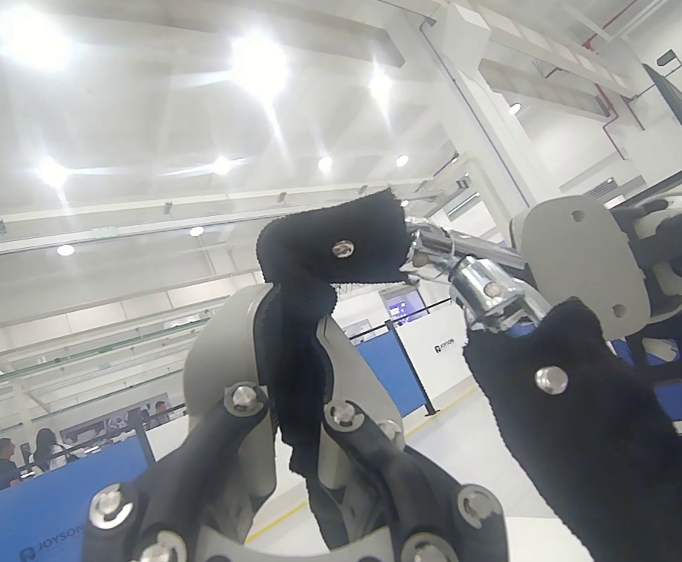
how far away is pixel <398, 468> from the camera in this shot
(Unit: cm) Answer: around 7.5 cm
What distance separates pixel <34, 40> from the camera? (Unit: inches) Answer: around 117.1 in
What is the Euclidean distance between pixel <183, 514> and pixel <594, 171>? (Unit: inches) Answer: around 361.5 in
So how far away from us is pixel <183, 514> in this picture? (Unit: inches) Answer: around 2.4 in
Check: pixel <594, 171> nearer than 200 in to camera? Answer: no
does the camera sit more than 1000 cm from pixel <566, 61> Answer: no
